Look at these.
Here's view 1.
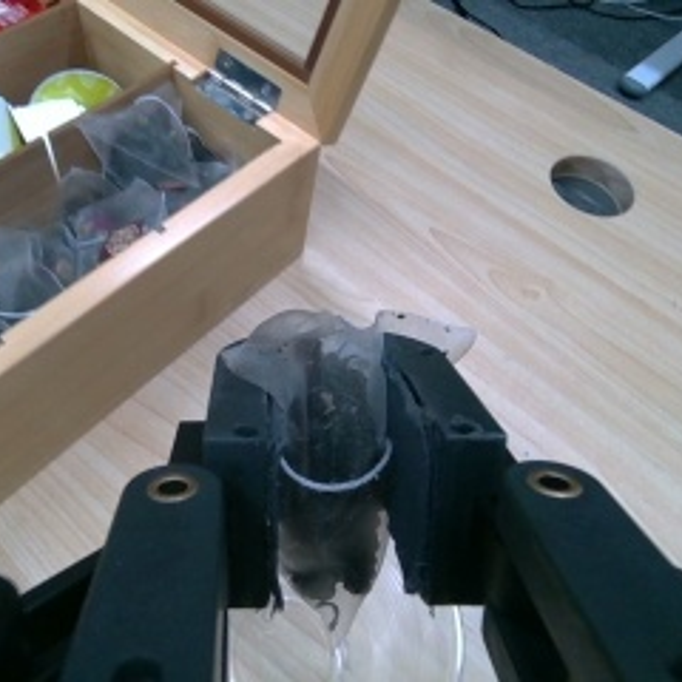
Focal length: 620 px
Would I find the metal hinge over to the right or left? Left
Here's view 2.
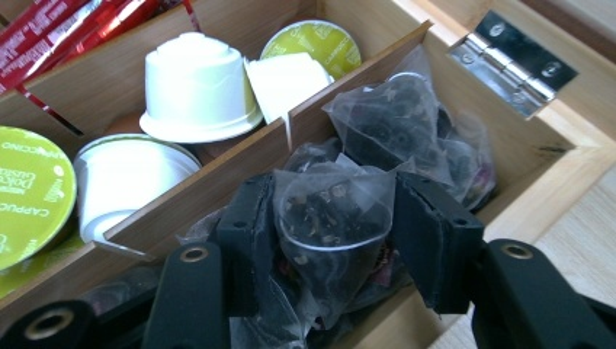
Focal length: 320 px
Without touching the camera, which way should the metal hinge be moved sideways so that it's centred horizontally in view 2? Left
